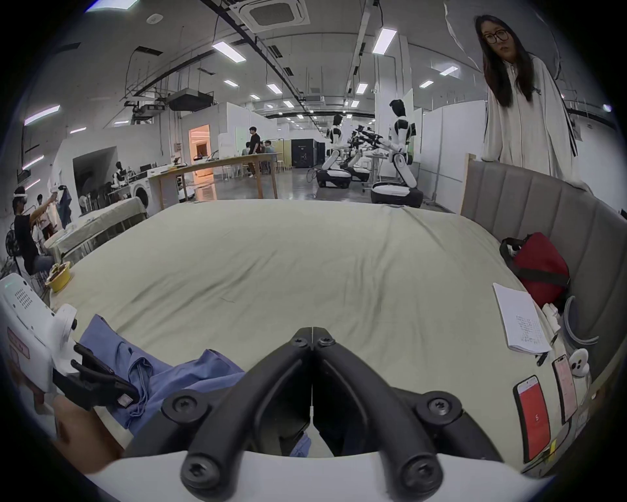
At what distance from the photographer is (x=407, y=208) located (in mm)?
906

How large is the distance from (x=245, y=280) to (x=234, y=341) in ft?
0.520

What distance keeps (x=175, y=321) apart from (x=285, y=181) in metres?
4.891

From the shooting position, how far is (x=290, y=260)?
458 millimetres

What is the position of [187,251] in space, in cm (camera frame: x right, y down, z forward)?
(-40.1, 0.0, 50.3)

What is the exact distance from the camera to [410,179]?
2136mm

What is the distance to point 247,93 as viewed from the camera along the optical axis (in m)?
5.471

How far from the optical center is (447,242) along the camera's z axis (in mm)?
544

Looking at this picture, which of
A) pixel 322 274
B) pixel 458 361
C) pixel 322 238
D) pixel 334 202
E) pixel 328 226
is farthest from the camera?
pixel 334 202

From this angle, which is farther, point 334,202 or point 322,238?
point 334,202

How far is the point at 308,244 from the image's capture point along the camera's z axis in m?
0.533

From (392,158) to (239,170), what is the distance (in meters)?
5.972

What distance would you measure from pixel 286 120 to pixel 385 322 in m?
8.368

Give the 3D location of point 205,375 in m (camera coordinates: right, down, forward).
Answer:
(-0.145, 0.166, 0.183)

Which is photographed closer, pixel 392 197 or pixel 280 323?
pixel 280 323

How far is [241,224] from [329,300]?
1.715 ft

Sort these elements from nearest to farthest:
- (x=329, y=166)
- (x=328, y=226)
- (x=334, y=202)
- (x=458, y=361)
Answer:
1. (x=458, y=361)
2. (x=328, y=226)
3. (x=334, y=202)
4. (x=329, y=166)

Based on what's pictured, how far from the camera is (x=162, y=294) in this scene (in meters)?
0.318

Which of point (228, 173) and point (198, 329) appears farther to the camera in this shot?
point (228, 173)

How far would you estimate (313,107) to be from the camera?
6476mm

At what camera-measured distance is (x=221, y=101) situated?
204.92 inches

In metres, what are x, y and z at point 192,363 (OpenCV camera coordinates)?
(-0.173, 0.160, 0.195)

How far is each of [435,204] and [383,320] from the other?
3.315 meters
